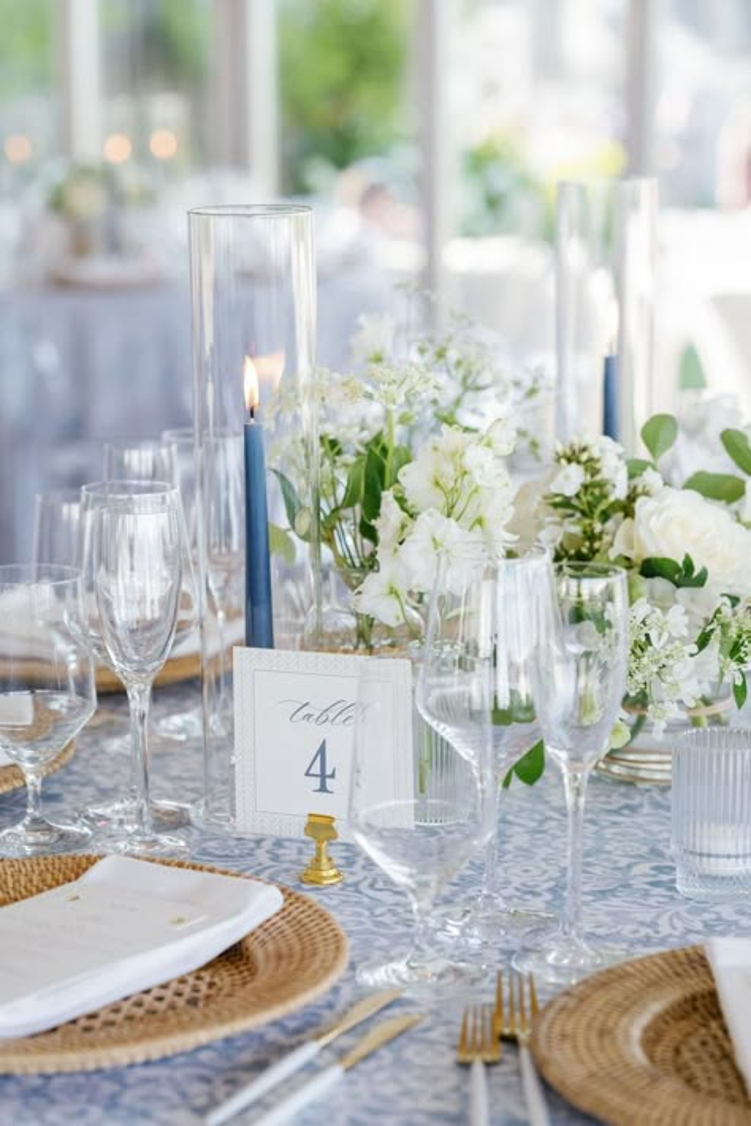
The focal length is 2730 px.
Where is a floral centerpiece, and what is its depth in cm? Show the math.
Position in the image: (409, 472)
Endpoints: (355, 646), (457, 320)
Apparent size = sqrt((457 - 355)^2 + (646 - 320)^2) = 342 px
Physical size: about 21.7 cm
Depth = focal length * physical size / apparent size = 2730 * 21.7 / 342 = 173.2 cm
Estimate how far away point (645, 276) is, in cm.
207.5
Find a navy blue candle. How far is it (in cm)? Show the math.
Position in the image: (257, 526)
Endpoints: (247, 358), (260, 646)
Apparent size = sqrt((260 - 247)^2 + (646 - 358)^2) = 288 px
Physical size: about 17.9 cm
Depth = focal length * physical size / apparent size = 2730 * 17.9 / 288 = 169.7 cm
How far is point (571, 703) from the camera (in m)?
1.47
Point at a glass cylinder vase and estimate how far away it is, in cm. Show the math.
Position in the image: (251, 452)
Endpoints: (232, 827), (260, 209)
Apparent size = sqrt((260 - 232)^2 + (827 - 209)^2) = 619 px
Physical size: about 39.0 cm
Depth = focal length * physical size / apparent size = 2730 * 39.0 / 619 = 172.0 cm
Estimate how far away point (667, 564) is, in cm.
168.4
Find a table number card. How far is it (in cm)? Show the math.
Position in the image: (311, 735)
Endpoints: (236, 822), (384, 659)
Apparent size = sqrt((384 - 236)^2 + (822 - 659)^2) = 220 px
Physical size: about 13.4 cm
Depth = focal length * physical size / apparent size = 2730 * 13.4 / 220 = 166.3 cm
